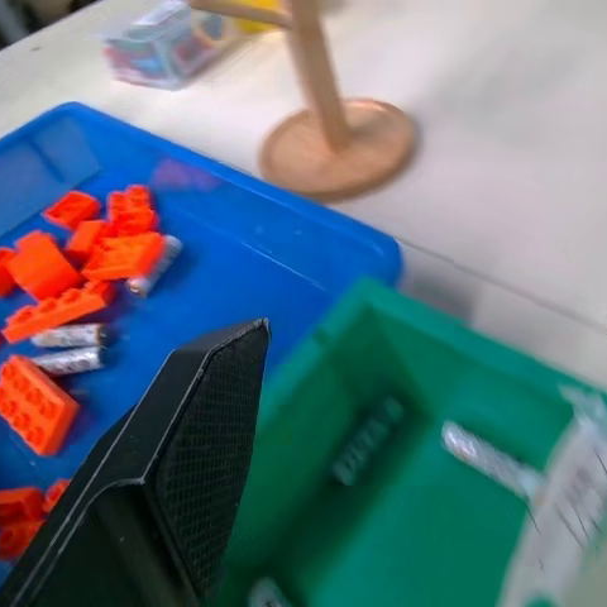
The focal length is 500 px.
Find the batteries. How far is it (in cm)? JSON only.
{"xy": [71, 334], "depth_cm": 30.5}
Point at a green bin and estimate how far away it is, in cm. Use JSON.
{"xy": [386, 533], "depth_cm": 21.2}
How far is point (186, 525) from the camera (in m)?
0.062
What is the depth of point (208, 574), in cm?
6.7
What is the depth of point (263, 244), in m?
0.327
